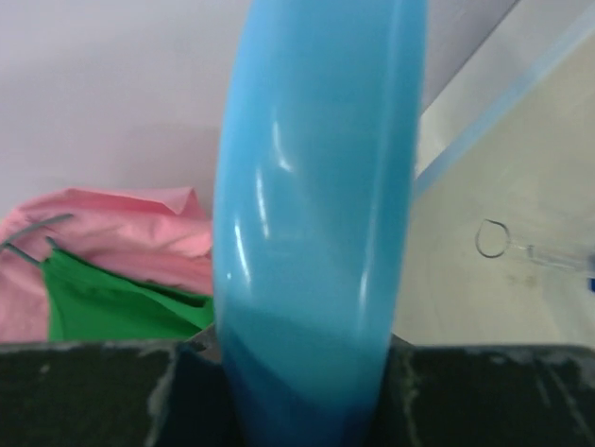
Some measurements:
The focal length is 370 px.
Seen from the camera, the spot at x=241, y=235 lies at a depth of 79 mm.
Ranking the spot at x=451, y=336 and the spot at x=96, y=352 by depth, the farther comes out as the spot at x=451, y=336.
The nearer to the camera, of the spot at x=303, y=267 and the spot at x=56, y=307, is the spot at x=303, y=267.
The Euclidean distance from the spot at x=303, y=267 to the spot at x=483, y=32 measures 488 mm.
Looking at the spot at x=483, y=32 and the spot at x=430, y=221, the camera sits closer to the spot at x=430, y=221.
